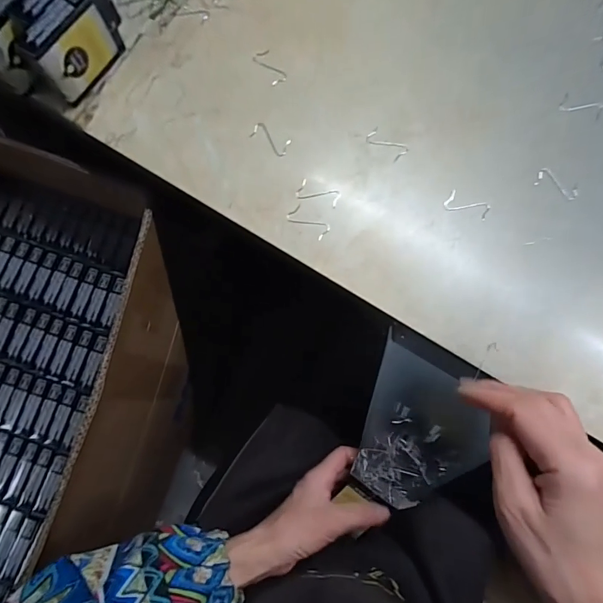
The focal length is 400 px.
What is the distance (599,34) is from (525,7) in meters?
0.068

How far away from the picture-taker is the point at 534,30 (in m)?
0.356

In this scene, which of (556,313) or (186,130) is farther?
(186,130)

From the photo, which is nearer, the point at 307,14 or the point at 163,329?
the point at 307,14

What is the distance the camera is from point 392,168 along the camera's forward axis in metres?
0.337

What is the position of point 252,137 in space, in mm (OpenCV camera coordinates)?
(-41, -137, 350)

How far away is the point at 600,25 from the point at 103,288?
0.571 m

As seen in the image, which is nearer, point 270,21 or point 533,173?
point 533,173

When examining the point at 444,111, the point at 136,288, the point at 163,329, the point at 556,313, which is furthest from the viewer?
the point at 163,329

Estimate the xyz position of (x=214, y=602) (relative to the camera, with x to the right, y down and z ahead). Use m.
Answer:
(-0.064, 0.224, 0.283)

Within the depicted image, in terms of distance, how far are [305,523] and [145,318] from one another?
0.255 meters

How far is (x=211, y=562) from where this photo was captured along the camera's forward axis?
30.0 cm

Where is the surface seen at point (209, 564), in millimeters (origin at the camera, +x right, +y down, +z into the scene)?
(-71, 206, 299)

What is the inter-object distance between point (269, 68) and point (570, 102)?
0.845 ft

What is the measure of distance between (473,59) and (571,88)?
0.280ft

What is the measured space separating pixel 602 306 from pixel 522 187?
4.55 inches

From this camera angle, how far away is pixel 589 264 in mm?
317

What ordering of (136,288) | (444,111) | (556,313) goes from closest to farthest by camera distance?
(556,313), (444,111), (136,288)

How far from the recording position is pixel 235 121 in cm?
35.4

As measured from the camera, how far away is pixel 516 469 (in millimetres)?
214

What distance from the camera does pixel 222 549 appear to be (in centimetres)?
31.2

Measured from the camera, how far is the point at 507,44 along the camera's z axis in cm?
35.4

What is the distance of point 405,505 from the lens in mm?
368
